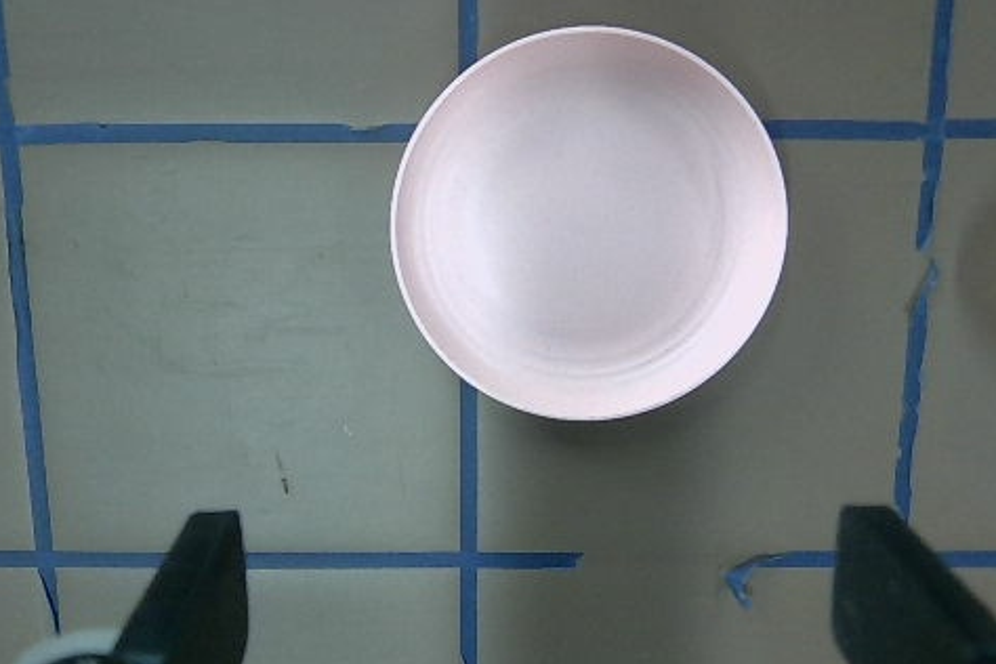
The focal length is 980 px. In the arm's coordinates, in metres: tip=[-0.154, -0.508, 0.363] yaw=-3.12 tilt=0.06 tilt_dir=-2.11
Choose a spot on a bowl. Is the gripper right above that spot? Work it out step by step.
Bowl: pixel (587, 213)
Where the gripper would land: (483, 262)
Error right in the picture ≈ 0.054 m
Error up in the picture ≈ 0.024 m
Picture right, in the arm's axes = (cos(yaw), sin(yaw)) = (cos(-3.12), sin(-3.12)) = (-1.000, -0.022)
Picture up, in the arm's axes = (-sin(yaw), cos(yaw)) = (0.022, -1.000)
Move = error right × picture right + error up × picture up = 0.054 × (-1.000, -0.022) + 0.024 × (0.022, -1.000) = (-0.053, -0.025) m
Target = tip + move = (-0.154, -0.508) + (-0.053, -0.025) = (-0.207, -0.533) m
Distance to move = √((-0.053)² + (-0.025)²) = 0.059 m
Lined up (within 0.02 m)? 0.059 ≥ 0.02, so no
